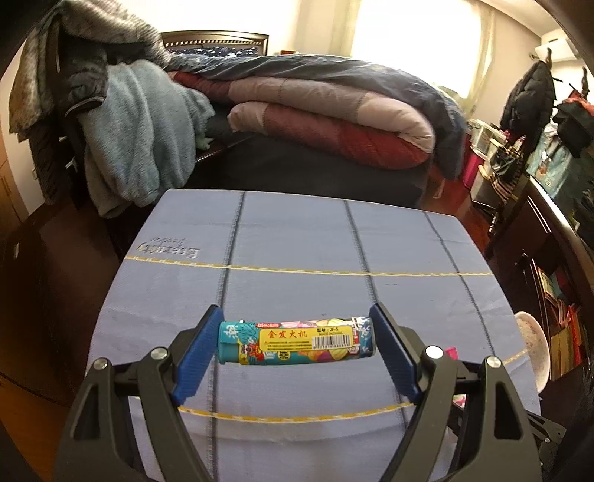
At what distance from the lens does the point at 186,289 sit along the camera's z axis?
8.63 inches

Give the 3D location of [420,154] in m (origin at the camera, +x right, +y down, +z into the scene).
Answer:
(0.247, -0.184, 0.383)

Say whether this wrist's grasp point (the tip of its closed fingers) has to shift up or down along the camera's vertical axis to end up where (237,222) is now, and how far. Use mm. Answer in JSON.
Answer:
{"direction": "up", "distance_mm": 67}

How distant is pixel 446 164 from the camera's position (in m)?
0.421

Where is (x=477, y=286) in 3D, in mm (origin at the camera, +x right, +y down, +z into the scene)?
(281, 62, 271)

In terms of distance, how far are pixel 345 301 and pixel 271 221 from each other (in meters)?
0.148

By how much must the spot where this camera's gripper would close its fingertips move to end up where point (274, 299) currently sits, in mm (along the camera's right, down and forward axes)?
(-23, 18, 97)

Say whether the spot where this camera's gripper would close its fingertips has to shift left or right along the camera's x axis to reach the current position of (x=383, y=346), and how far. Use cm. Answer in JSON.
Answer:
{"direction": "right", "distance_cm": 3.8}

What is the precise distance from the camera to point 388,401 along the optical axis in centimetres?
16.0

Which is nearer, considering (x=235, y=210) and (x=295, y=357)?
(x=295, y=357)

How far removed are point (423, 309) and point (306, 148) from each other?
45.0 cm

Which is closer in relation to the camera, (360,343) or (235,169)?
(360,343)

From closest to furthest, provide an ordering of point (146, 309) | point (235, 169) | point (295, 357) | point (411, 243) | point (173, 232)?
point (295, 357)
point (146, 309)
point (173, 232)
point (411, 243)
point (235, 169)

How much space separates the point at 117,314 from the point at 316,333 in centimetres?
21.8

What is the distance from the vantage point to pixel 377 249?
0.979 feet

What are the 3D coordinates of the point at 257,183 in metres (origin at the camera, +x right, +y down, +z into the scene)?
(-0.120, -0.191, 0.661)

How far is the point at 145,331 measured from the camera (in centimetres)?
17.7

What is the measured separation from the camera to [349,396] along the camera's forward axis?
164mm

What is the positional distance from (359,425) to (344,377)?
4.9cm

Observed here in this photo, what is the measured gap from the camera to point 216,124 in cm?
60.0

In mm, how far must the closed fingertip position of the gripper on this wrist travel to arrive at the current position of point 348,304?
119

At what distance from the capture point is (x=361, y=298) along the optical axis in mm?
240

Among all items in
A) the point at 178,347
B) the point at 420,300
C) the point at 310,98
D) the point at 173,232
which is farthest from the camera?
the point at 310,98

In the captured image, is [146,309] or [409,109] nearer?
[146,309]

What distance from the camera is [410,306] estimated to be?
238 mm

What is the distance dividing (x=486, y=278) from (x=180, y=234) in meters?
0.481
